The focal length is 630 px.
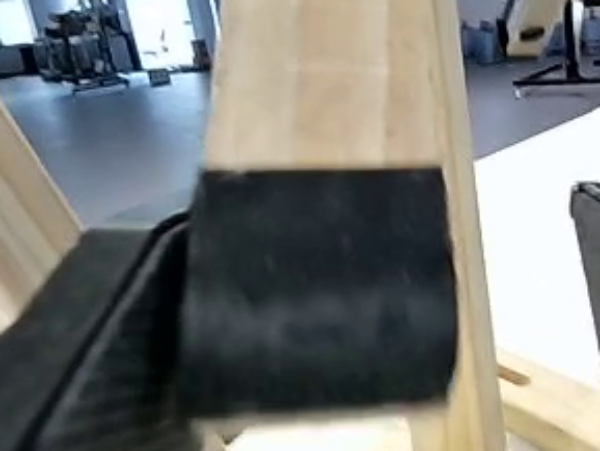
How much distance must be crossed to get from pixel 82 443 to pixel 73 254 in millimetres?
22

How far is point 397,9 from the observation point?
91mm

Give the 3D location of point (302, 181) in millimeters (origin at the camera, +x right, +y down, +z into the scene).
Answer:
(0, -6, 81)

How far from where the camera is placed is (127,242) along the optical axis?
7.9cm

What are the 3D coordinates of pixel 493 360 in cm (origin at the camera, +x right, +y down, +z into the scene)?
(7.4, 5.2, 23.7)

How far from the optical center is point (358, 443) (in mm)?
298

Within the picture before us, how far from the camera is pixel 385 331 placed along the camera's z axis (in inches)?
2.82

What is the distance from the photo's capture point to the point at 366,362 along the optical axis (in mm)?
71

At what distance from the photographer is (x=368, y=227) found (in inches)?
3.04

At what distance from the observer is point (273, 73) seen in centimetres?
8.9

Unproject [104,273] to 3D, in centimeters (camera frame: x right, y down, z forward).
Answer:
(-2.0, 0.5, 7.3)

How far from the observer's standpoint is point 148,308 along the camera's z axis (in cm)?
7.3

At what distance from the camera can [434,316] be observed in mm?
71
